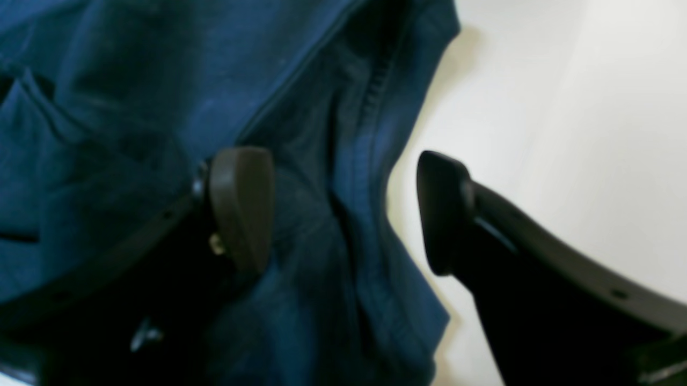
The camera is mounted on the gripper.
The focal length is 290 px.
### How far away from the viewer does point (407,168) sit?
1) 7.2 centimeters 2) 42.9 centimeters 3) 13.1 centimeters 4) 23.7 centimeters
3

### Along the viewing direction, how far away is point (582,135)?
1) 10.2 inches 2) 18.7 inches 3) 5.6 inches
3

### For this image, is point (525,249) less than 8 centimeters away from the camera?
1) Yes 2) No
1

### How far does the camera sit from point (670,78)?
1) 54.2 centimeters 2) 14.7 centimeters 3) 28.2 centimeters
2

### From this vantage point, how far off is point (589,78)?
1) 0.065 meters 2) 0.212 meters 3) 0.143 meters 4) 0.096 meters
3

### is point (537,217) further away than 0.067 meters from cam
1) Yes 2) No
1

